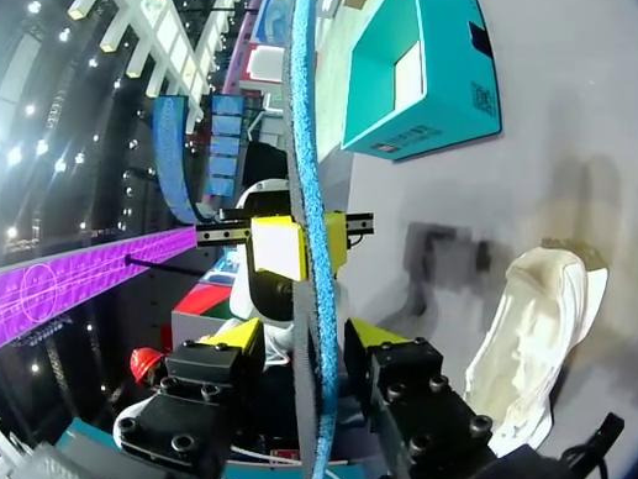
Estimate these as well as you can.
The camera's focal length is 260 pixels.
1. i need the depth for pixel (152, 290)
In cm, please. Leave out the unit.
647.5
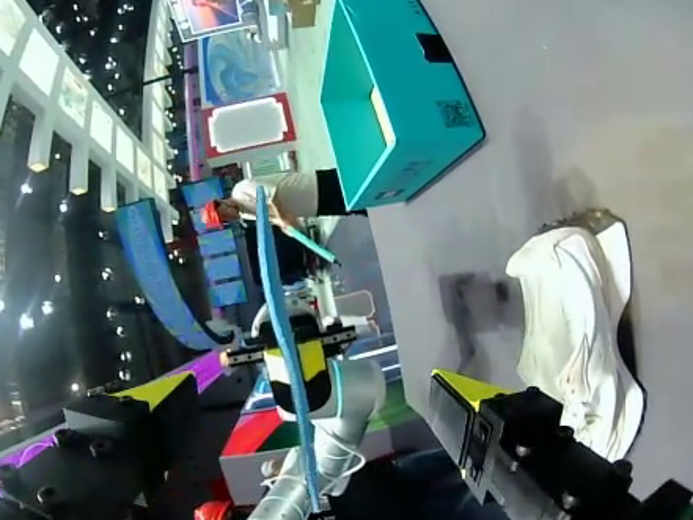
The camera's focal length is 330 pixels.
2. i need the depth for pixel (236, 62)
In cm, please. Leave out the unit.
641.4
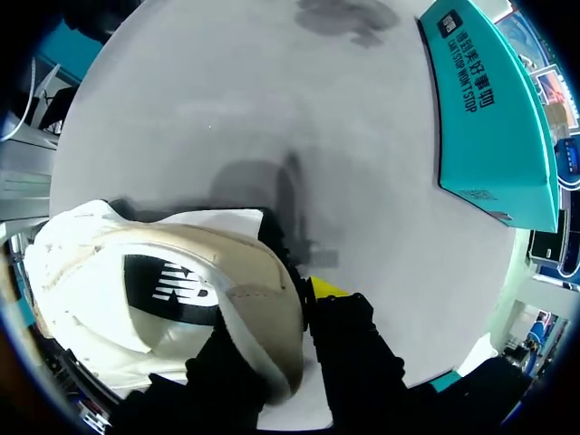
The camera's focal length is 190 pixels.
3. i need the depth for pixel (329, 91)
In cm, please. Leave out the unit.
16.0
